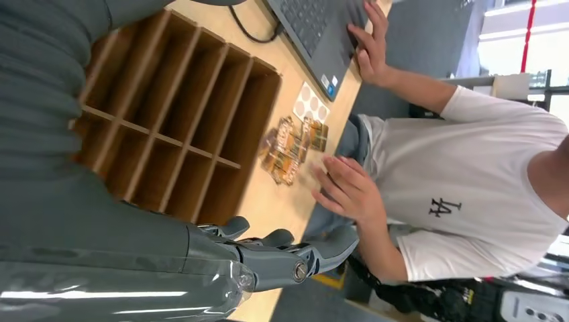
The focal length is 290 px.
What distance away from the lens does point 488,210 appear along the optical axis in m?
0.631

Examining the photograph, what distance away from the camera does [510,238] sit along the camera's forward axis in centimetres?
61.3

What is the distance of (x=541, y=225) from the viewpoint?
59.3 cm

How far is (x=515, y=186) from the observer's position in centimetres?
61.3
